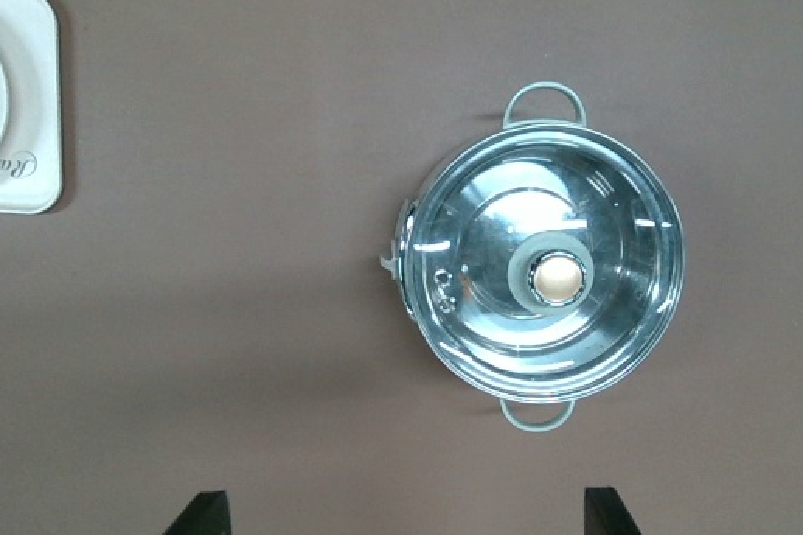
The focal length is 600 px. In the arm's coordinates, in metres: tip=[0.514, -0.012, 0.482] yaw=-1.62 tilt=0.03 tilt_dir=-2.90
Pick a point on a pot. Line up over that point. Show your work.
Pot: at (535, 263)
Spot straight below the gripper: (427, 286)
Offset right in the picture ≈ 0.085 m
Offset up in the picture ≈ 0.027 m
Picture right, in the arm's axes = (cos(yaw), sin(yaw)) = (cos(-1.62), sin(-1.62)) = (-0.049, -0.999)
Picture up, in the arm's axes = (-sin(yaw), cos(yaw)) = (0.999, -0.049)
Move = offset right · picture right + offset up · picture up = 0.085 · (-0.049, -0.999) + 0.027 · (0.999, -0.049) = (0.023, -0.086) m
Target = tip + move = (0.514, -0.012) + (0.023, -0.086) = (0.537, -0.098) m
Distance to move = √(0.023² + (-0.086)²) = 0.089 m
Lined up to begin with (within 0.02 m)? 0.089 ≥ 0.02, so no
